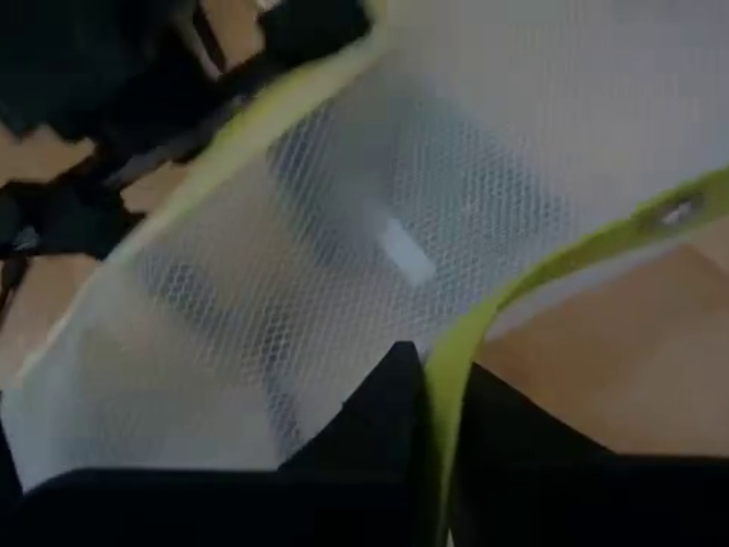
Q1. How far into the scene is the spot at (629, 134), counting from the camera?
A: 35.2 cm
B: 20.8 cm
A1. B

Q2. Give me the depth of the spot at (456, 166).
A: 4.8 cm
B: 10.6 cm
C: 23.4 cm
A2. C

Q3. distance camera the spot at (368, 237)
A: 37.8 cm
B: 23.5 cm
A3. B

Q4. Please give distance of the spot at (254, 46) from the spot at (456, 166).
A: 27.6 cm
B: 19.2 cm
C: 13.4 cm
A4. B

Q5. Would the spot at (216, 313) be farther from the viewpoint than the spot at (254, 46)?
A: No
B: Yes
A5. A

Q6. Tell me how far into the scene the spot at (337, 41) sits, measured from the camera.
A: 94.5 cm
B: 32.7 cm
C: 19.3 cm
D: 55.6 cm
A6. C

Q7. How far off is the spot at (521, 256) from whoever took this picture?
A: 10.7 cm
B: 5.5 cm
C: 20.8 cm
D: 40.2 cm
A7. C

